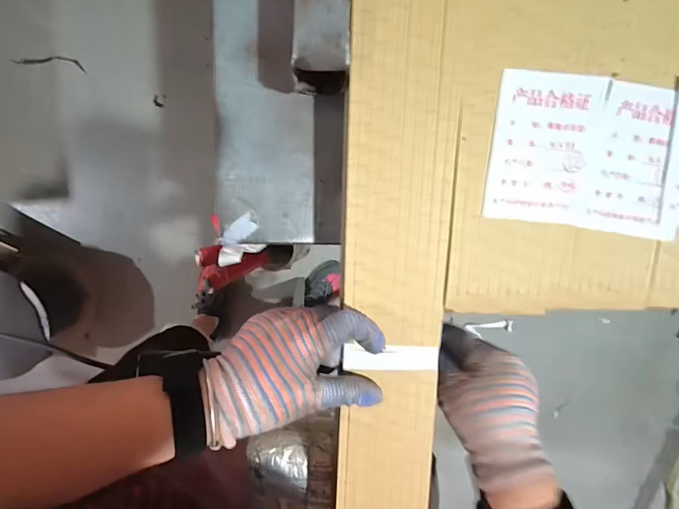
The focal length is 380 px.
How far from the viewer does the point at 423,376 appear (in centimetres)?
32.0

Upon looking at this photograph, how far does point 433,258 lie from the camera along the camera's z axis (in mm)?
301

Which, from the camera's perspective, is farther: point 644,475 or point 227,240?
point 644,475

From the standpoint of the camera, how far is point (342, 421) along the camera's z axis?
1.071 ft

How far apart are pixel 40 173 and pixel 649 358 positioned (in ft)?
6.686

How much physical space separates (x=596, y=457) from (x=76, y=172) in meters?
1.802

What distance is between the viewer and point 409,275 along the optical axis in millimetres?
302

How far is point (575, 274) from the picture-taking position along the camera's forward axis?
11.95 inches

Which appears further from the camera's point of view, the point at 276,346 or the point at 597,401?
the point at 597,401

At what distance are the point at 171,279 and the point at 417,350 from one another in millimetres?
1074

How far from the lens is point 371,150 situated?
287 millimetres

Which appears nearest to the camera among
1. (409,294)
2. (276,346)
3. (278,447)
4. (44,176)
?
(276,346)

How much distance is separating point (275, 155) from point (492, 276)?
212 millimetres

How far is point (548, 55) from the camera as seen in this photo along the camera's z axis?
10.80 inches

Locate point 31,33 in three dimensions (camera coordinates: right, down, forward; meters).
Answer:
(-0.930, -0.666, 1.110)

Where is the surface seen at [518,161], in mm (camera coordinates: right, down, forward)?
(132, -69, 287)

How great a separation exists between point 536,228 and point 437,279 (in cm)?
8.3

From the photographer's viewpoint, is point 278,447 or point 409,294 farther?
point 278,447

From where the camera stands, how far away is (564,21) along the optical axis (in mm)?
271

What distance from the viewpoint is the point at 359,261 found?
0.299 m

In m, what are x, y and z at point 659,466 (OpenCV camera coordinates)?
(1.011, 0.670, 1.249)

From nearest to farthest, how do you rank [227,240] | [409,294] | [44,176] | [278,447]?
[409,294], [227,240], [278,447], [44,176]

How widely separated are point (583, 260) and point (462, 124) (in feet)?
0.461
